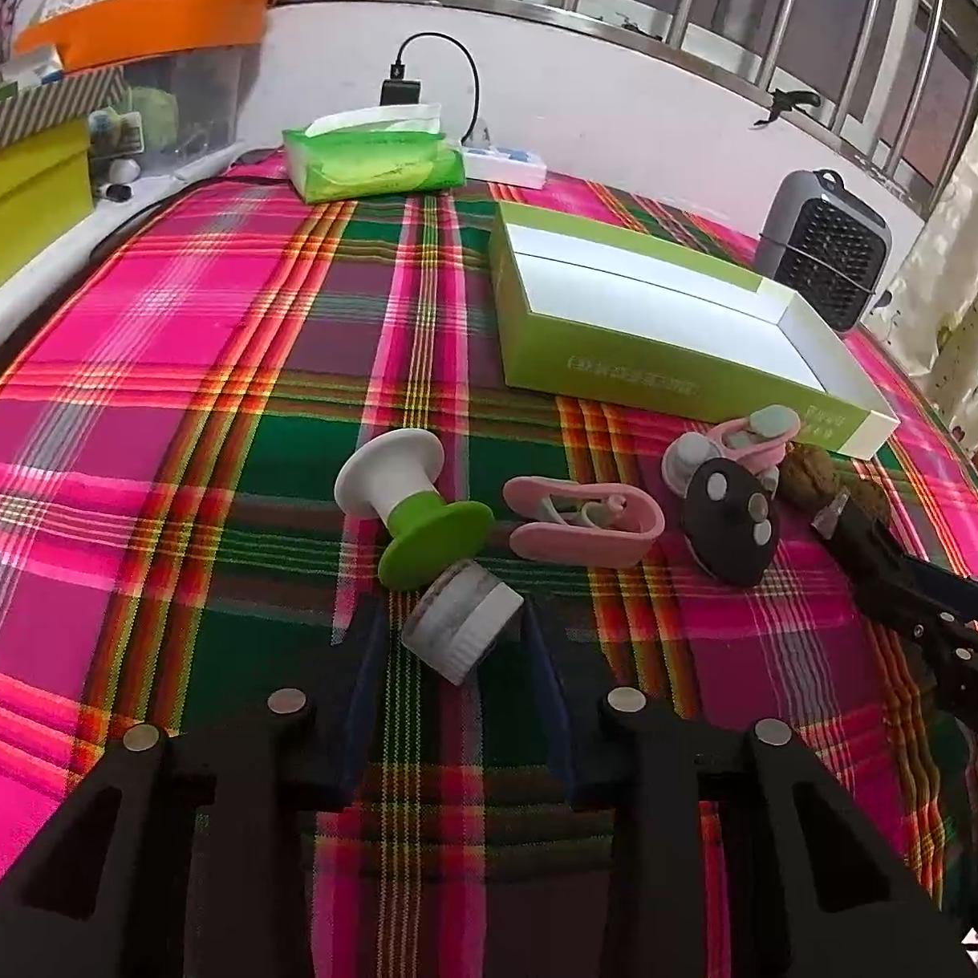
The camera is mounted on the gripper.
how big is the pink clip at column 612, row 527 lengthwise Lengthwise, the pink clip at column 612, row 527 comes in at around 42 mm.
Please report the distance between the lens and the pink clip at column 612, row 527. The distance between the lens and the pink clip at column 612, row 527 is 150 mm.
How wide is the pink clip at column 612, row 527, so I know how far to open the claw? The real-world width of the pink clip at column 612, row 527 is close to 24 mm.
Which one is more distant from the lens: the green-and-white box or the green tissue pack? In terms of distance to the camera, between the green-and-white box and the green tissue pack the larger belongs to the green tissue pack.
